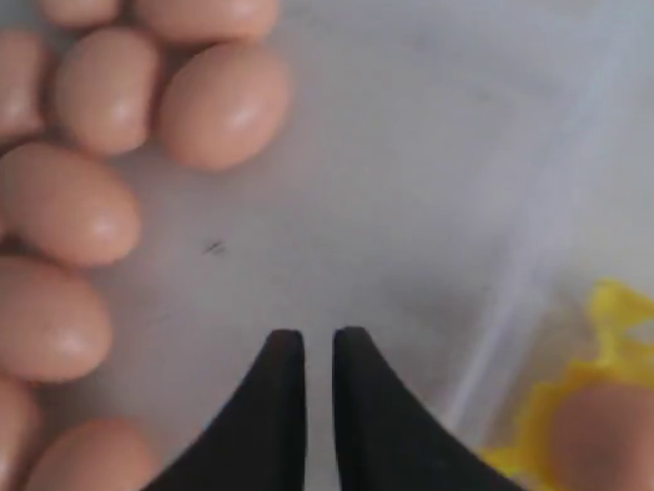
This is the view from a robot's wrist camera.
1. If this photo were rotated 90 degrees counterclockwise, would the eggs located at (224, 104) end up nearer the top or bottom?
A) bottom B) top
A
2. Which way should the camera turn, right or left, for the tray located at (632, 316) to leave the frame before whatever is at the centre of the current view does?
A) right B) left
B
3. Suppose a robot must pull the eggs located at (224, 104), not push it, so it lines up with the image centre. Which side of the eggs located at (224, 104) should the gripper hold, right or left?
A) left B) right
B
